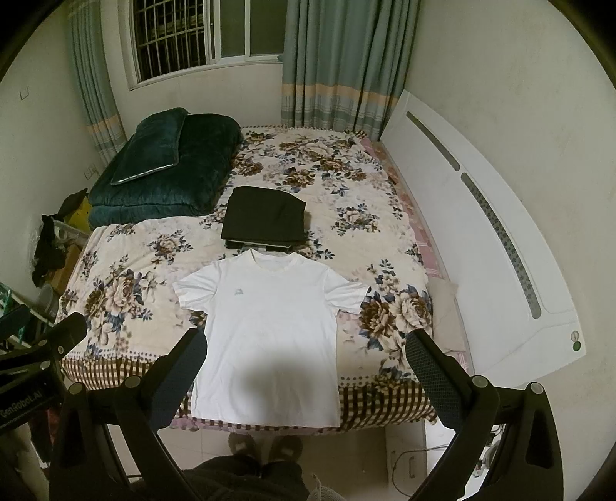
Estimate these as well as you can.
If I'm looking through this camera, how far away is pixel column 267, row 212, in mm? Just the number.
967
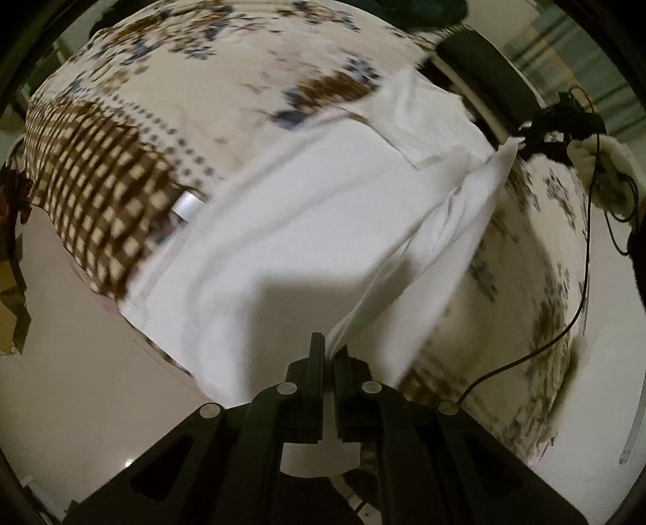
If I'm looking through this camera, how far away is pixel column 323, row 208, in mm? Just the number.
241
